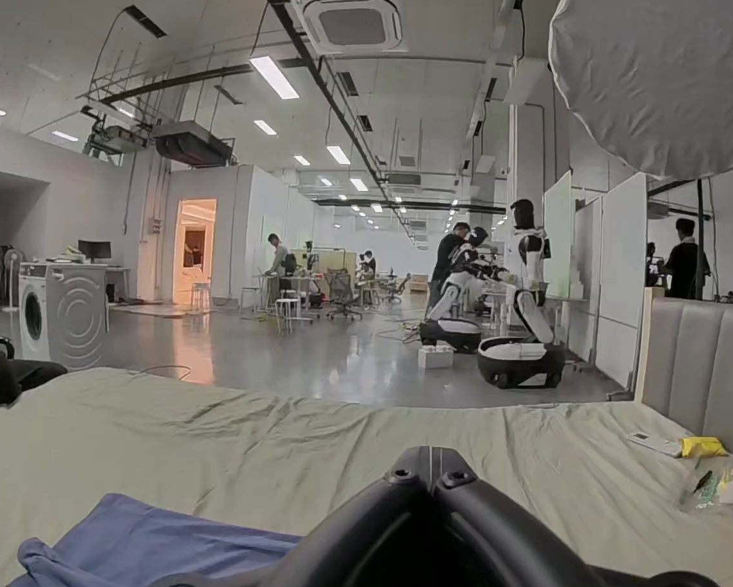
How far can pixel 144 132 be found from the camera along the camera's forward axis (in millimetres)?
6312

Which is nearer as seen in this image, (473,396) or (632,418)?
(632,418)

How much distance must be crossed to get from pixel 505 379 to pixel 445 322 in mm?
1437

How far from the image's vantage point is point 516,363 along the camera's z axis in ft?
8.353

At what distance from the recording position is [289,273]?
20.109 ft

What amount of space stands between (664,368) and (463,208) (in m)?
6.595

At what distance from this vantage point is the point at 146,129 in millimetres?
6045

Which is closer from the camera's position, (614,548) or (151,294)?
(614,548)

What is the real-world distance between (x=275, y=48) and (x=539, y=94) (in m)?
4.438

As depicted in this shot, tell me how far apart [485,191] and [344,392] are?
573.3 centimetres

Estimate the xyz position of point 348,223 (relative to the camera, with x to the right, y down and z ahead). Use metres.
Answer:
(-0.382, -1.423, 7.419)

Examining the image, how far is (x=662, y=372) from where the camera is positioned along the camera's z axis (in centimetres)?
78.3

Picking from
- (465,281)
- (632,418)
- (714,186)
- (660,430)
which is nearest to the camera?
(660,430)

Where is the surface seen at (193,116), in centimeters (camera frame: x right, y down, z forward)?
(-360.4, -346.2, 633.0)

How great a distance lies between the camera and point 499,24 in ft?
11.673

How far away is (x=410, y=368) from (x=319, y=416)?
8.484ft

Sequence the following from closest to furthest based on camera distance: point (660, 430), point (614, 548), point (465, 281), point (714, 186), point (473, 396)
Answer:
point (614, 548), point (660, 430), point (473, 396), point (465, 281), point (714, 186)

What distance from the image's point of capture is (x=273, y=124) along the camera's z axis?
7393mm

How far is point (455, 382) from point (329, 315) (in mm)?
3753

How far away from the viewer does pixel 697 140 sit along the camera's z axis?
0.731 metres

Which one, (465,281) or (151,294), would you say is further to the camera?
(151,294)

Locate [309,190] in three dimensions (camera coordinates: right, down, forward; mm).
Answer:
(-1323, -2286, 7904)

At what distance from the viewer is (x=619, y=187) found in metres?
2.489
